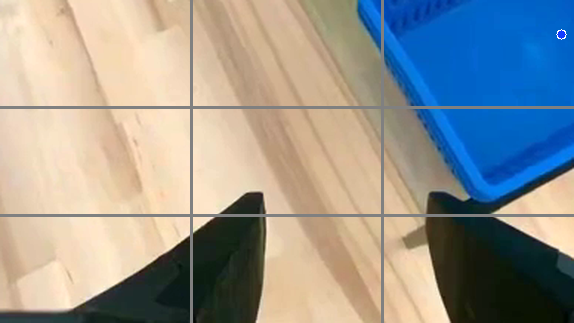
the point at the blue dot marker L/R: Right.
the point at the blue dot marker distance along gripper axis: 17.3 cm.
